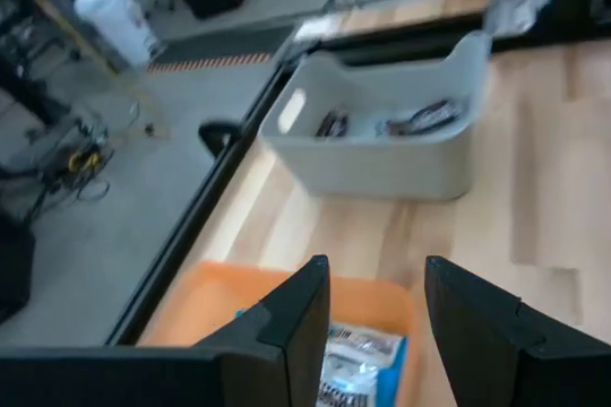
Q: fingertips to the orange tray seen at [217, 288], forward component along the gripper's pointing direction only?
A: 15.6 centimeters
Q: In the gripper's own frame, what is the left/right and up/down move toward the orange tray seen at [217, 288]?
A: left: 11.3 centimeters, then down: 10.7 centimeters
